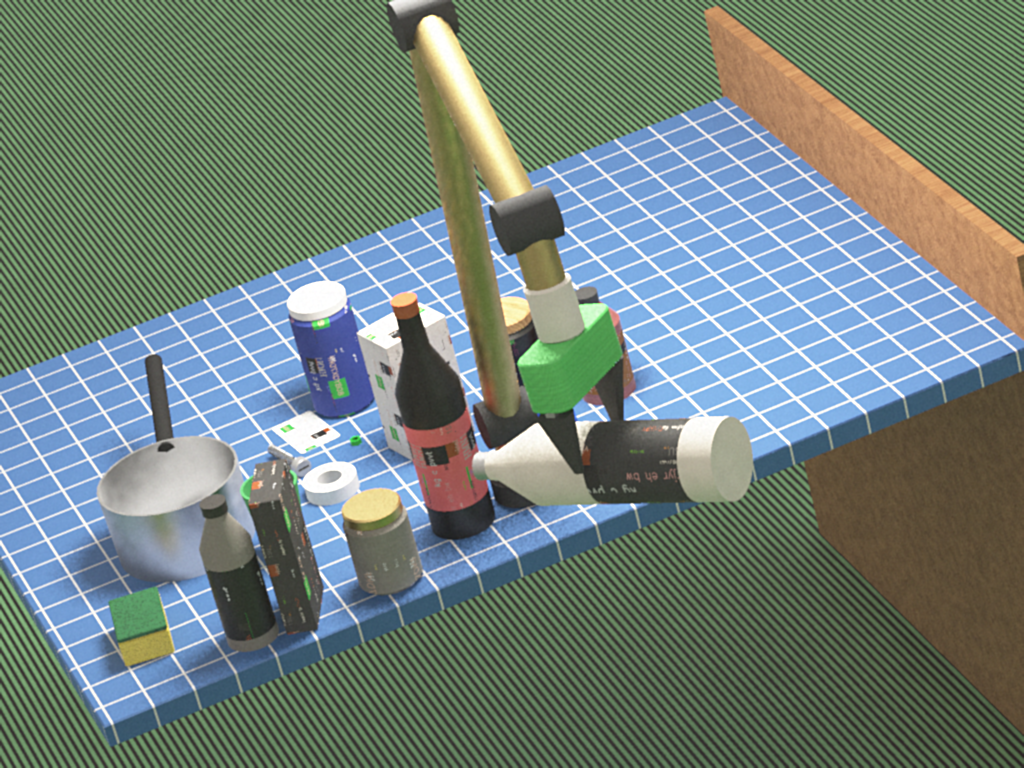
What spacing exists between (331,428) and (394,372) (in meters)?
0.209

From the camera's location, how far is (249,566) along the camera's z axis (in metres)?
4.680

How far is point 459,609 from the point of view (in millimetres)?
6051

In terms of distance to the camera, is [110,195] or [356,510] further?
[110,195]

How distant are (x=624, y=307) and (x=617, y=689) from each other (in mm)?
769

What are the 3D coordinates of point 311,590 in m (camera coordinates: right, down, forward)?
(-0.226, 0.233, 4.732)

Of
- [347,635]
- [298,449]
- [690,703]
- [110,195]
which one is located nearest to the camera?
[347,635]

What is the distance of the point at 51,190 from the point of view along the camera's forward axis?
7556 mm

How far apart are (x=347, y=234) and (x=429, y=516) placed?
2350mm

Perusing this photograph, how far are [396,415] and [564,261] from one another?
0.465m

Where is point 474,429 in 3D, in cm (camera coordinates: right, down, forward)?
(-4.5, 5.5, 503.2)

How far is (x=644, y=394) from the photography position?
5.020 meters

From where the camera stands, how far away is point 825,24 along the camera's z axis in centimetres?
743.5

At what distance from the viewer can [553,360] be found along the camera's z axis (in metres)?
4.302

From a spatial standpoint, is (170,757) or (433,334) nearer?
(433,334)

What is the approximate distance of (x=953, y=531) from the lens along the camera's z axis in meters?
5.442

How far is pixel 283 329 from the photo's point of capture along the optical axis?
5.365 metres
